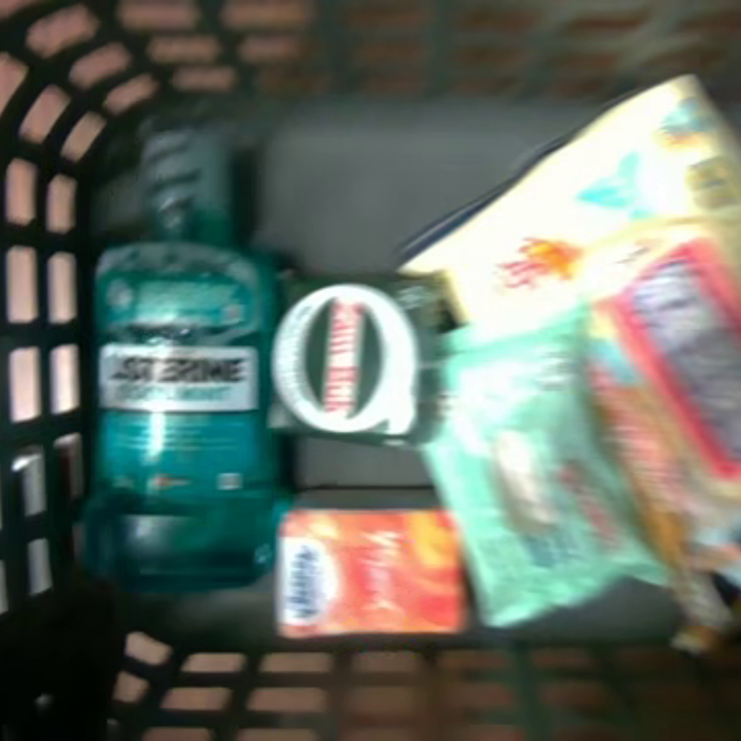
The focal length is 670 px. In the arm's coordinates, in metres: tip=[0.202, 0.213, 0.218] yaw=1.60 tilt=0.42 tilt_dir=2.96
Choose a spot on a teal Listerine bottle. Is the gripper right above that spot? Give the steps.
Teal Listerine bottle: pixel (186, 503)
Going straight down, the gripper lands at: (397, 436)
Gap right in the image ≈ -0.081 m
Gap up in the image ≈ -0.025 m
Image right, in the arm's axes = (cos(yaw), sin(yaw)) = (cos(1.60), sin(1.60)) = (-0.029, 1.000)
Image up, in the arm's axes = (-sin(yaw), cos(yaw)) = (-1.000, -0.029)
Move = gap right × image right + gap up × image up = -0.081 × (-0.029, 1.000) + (-0.025) × (-1.000, -0.029) = (0.027, -0.080) m
New position = tip + move = (0.202, 0.213) + (0.027, -0.080) = (0.229, 0.133) m
Length of the move = √(0.027² + (-0.080)²) = 0.084 m
Lined up (within 0.02 m)? 0.084 ≥ 0.02, so no
